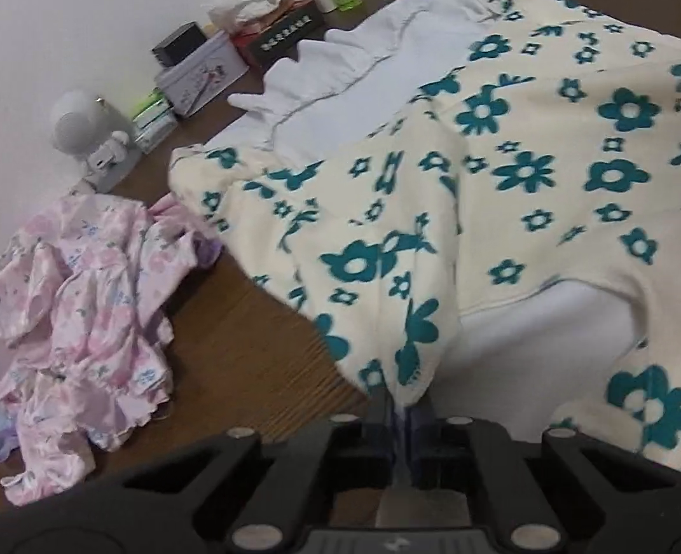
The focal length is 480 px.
### How far are the point at x=615, y=543 and the point at x=561, y=299 from each other? (Unit: cm) Use a full sentence.
The real-world distance between the point at x=615, y=543 and the point at x=561, y=299 is approximately 12.2 centimetres.

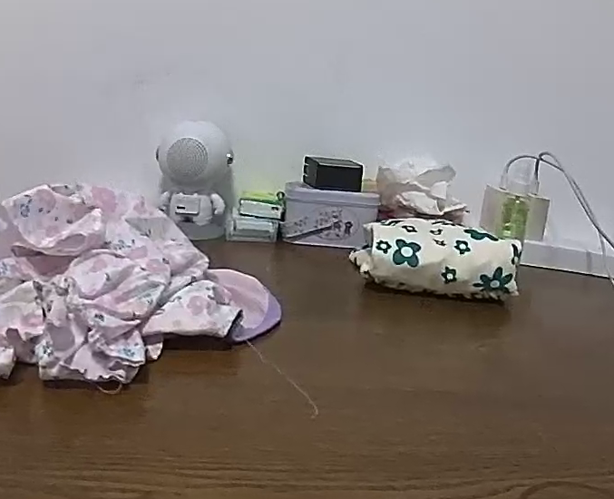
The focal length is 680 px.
### How far are the point at x=576, y=153 and the point at x=217, y=29 from each other? (Unit: cm) Use a full sentence.
The real-world distance between the point at x=576, y=153 and the point at x=217, y=29 is approximately 46.2 centimetres.

